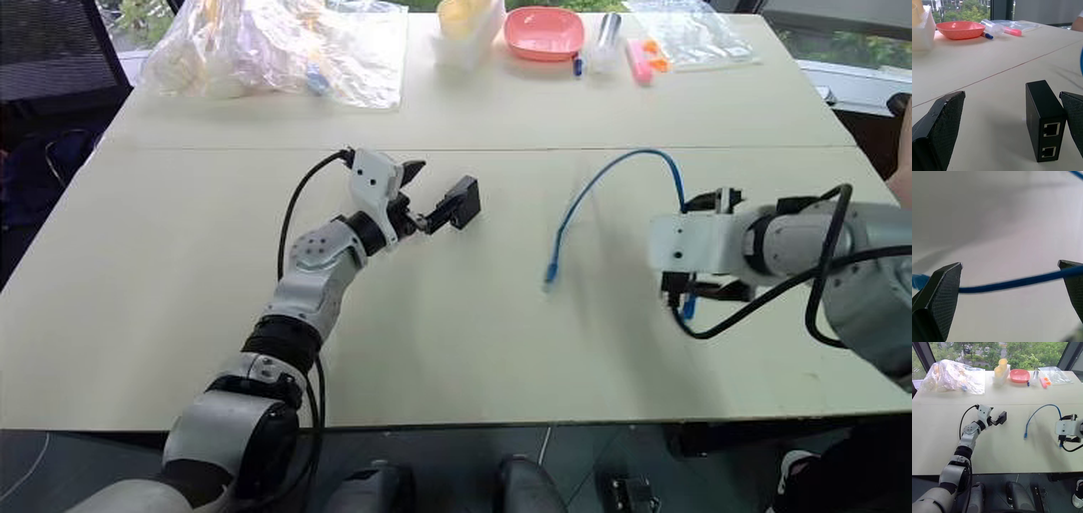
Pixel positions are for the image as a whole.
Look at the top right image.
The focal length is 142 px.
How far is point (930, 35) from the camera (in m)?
0.378
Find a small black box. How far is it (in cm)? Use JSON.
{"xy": [1042, 119], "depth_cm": 9.6}
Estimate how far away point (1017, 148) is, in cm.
13.6
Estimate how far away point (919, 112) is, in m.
0.177
